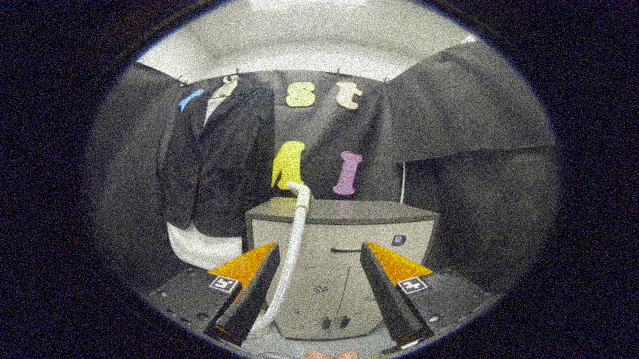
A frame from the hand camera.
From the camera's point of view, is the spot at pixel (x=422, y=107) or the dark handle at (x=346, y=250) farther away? That would be the spot at pixel (x=422, y=107).
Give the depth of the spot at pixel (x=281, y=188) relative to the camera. About 36.9 in.
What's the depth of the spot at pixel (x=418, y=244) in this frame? Roughly 15.4 in.
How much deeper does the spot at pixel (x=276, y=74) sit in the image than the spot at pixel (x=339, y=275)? Looks like 21.9 in.
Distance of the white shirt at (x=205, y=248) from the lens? Approximately 14.9 in.
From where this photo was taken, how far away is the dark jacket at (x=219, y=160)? Depth: 17.1 in.
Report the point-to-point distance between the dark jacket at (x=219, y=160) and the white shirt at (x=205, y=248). Around 13.6 in, point to point.
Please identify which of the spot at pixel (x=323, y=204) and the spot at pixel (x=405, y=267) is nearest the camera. It's the spot at pixel (x=405, y=267).
